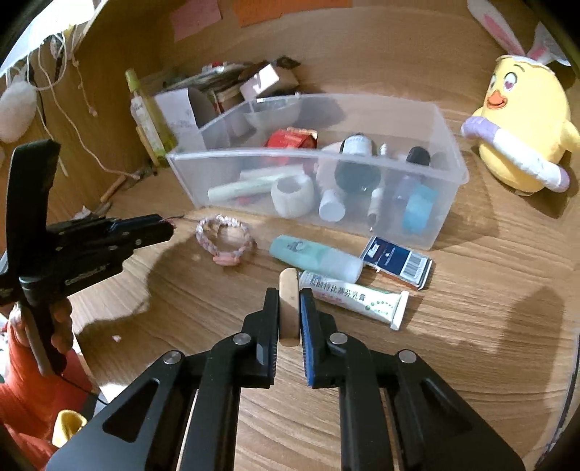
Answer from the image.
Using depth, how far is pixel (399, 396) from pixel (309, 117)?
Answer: ~0.302 m
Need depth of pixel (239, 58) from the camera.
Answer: ~0.321 m
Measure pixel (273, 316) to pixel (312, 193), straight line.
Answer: ~0.104 m
